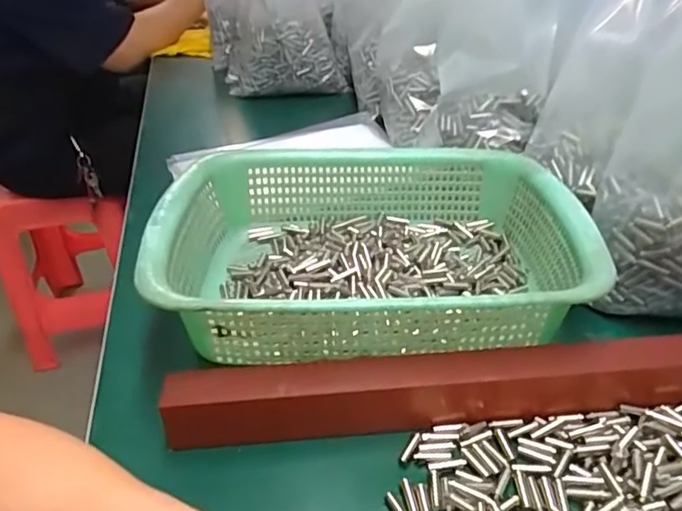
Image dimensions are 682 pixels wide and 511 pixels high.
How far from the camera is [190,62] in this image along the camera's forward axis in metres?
1.054

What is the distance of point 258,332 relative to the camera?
13.44 inches

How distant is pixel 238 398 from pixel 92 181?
1.023m

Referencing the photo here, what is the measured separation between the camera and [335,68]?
851 mm

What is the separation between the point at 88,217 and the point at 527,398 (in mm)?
1200

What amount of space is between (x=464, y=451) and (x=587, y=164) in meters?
0.266

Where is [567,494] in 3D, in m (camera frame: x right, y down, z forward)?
(0.121, 0.127, 0.291)

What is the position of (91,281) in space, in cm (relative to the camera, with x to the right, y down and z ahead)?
(-77.4, 8.1, 178.1)

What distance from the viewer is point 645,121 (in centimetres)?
40.5

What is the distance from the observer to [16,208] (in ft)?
4.222

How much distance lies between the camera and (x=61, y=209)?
4.253ft

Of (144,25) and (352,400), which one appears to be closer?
(352,400)

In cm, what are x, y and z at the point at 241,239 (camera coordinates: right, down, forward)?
(-8.7, -1.4, 49.6)

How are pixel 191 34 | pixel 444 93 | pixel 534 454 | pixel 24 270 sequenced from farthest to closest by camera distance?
pixel 24 270
pixel 191 34
pixel 444 93
pixel 534 454

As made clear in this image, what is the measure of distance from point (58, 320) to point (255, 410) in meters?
1.347

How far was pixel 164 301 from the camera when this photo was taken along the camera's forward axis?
1.032ft

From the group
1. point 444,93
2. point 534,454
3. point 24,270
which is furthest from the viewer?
point 24,270

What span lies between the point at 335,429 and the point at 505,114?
1.150 ft

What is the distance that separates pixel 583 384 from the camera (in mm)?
323

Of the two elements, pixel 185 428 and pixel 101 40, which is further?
pixel 101 40

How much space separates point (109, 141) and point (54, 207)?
0.202 m

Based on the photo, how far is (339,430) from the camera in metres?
0.330
